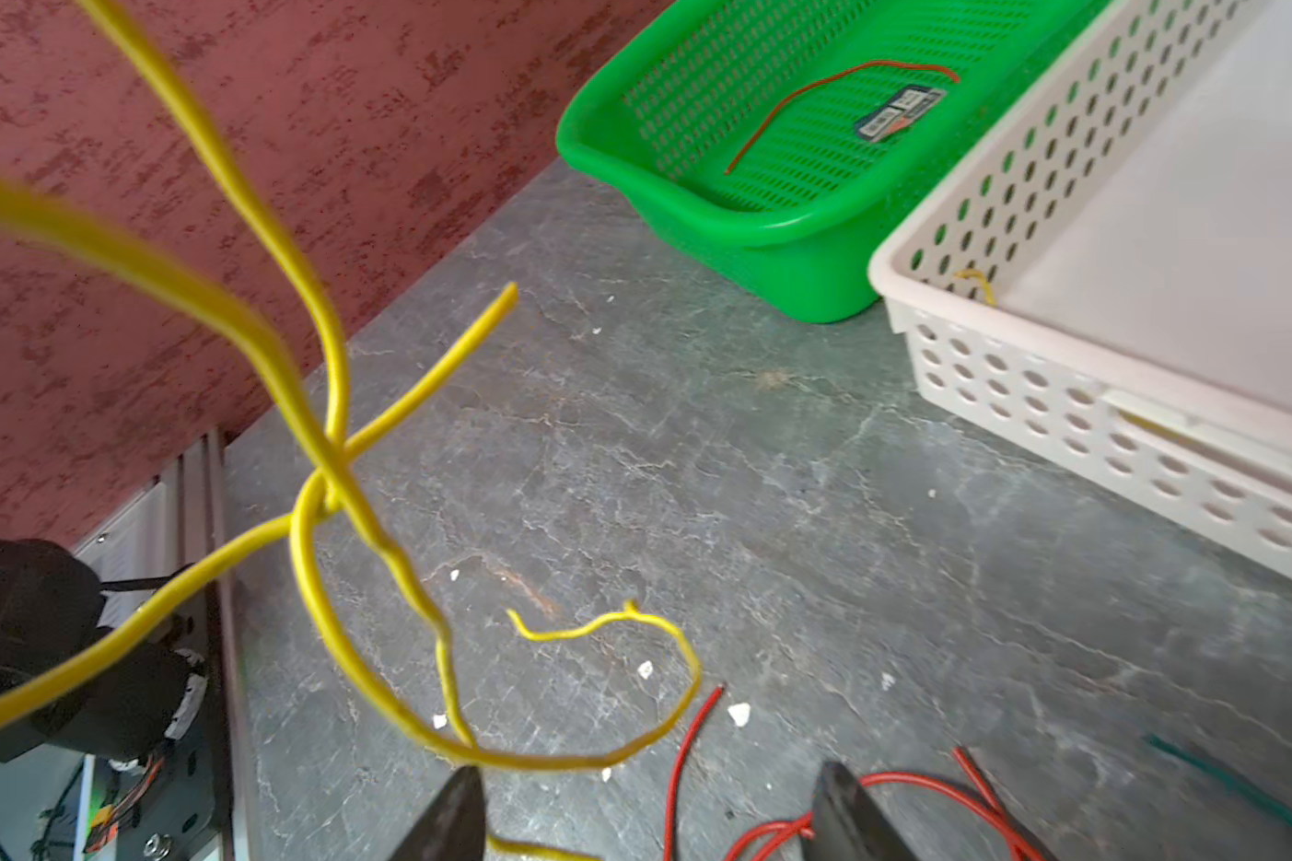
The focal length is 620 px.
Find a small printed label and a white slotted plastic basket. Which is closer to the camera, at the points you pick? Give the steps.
Small printed label: pixel (902, 103), depth: about 41.5 cm
White slotted plastic basket: pixel (1265, 279), depth: about 25.4 cm
Depths: 25.4 < 41.5
Answer: white slotted plastic basket
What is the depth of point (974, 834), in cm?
20.4
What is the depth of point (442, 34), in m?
0.570
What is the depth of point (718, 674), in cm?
27.0
